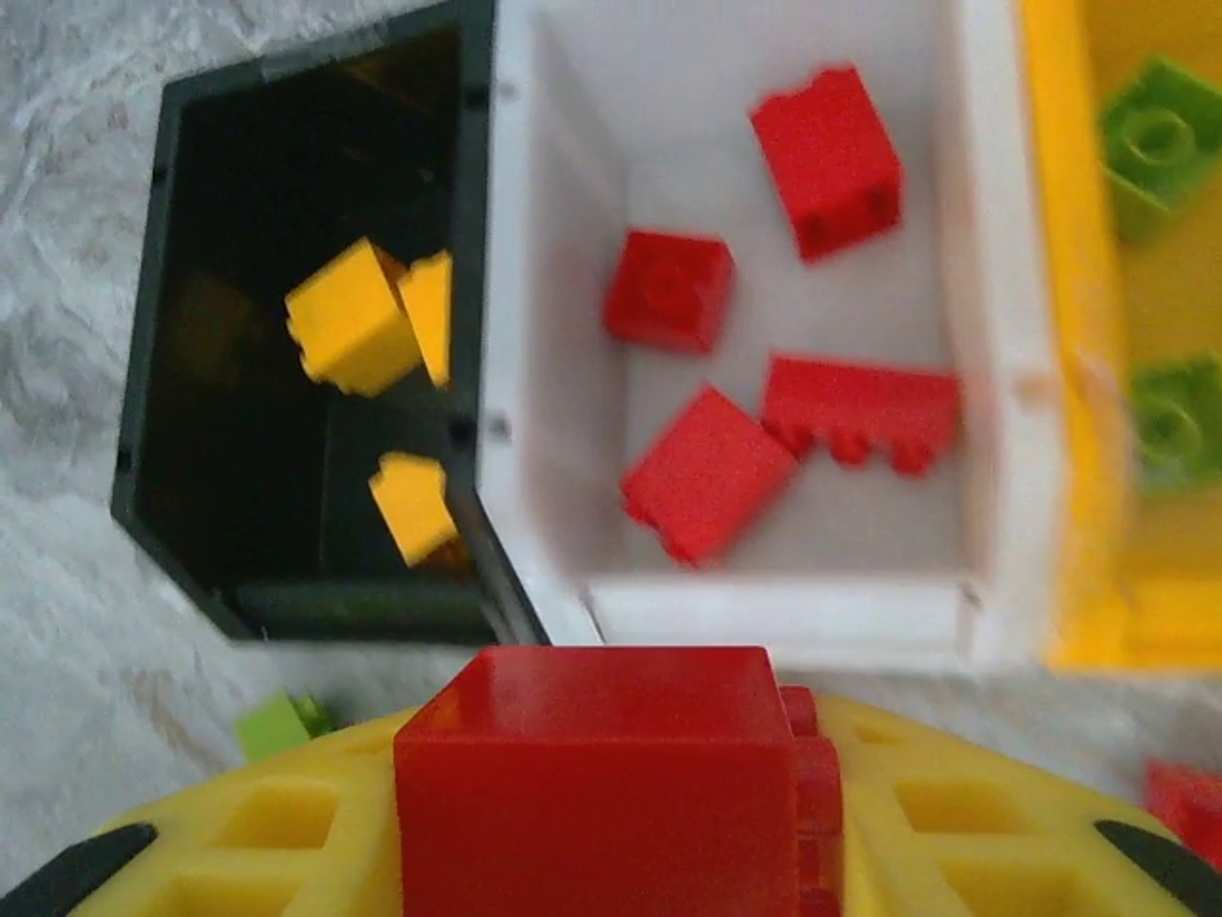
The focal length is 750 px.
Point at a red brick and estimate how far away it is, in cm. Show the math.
Location: (592, 755)
Endpoints: (396, 781), (799, 781)
Size in the image = 799 - 396 = 403 px
Actual size ~ 3.2 cm
Depth = focal length * actual size / size in the image = 750 * 3.2 / 403 = 6.0 cm
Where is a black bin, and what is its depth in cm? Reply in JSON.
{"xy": [287, 602], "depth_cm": 23.2}
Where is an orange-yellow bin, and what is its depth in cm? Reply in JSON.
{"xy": [1070, 383], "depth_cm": 13.5}
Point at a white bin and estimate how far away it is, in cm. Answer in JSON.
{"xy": [762, 614], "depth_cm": 18.5}
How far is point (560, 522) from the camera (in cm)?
18.9
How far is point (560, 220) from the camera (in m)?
0.202
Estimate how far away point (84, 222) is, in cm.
36.1
